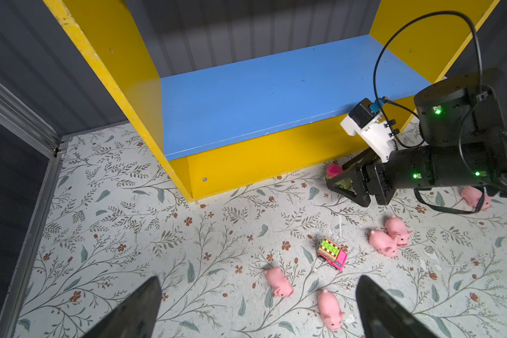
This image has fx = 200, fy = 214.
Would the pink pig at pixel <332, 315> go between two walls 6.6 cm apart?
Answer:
Yes.
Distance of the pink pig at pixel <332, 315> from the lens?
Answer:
28.5 cm.
